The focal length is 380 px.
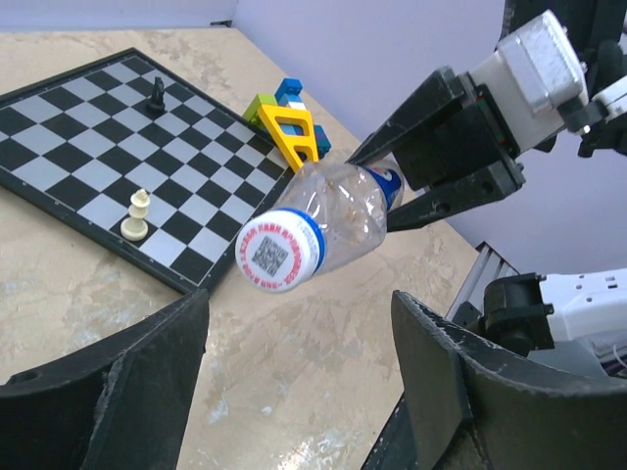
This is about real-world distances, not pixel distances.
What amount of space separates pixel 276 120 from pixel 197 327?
508 mm

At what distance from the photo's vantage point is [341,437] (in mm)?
390

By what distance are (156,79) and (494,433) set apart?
55.9 centimetres

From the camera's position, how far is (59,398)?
0.063m

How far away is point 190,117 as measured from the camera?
1.796 ft

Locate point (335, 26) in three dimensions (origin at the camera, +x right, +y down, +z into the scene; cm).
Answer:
(3.1, -41.2, 74.0)

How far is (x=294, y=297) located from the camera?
0.469 metres

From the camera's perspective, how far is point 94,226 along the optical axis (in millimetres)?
380

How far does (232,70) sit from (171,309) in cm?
69.6

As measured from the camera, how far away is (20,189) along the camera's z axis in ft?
1.206

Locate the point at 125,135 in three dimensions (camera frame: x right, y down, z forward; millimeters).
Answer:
(-240, -127, 469)

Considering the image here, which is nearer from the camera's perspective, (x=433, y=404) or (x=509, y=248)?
(x=433, y=404)

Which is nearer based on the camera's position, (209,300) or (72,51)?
(209,300)

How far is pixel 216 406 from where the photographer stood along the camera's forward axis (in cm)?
35.2

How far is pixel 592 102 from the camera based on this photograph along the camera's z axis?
0.603 ft

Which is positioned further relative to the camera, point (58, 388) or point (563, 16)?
point (563, 16)

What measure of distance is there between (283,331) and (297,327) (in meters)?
0.019
